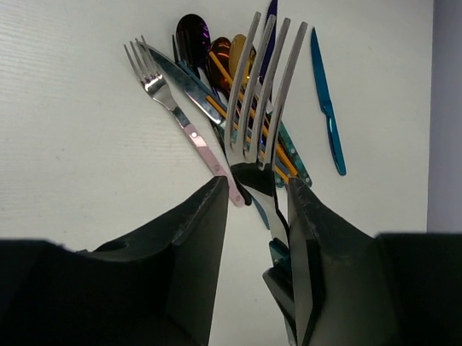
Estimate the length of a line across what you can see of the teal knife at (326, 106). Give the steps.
Real size ≈ 19.9 cm
Opposite edges: (310, 38), (342, 175)
Size in the image = √((342 − 310)² + (175 − 38)²) = 141 px
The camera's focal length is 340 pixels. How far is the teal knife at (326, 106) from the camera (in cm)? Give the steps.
Distance = focal length × real size / size in the image = 340 × 19.9 / 141 = 48.0 cm
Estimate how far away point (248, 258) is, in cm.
40.4
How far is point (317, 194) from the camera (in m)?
0.466
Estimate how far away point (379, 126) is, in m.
0.541
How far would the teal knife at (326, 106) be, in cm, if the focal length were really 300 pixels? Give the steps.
Distance = focal length × real size / size in the image = 300 × 19.9 / 141 = 42.3 cm
